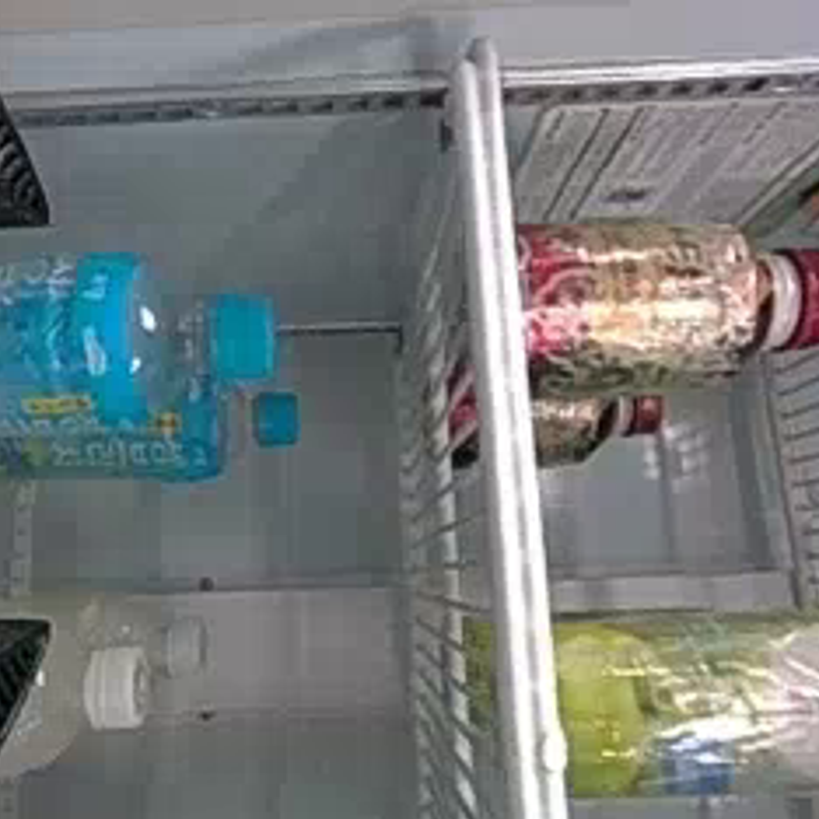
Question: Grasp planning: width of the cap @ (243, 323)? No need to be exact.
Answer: 2 cm.

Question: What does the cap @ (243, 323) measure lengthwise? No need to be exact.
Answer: 3 cm.

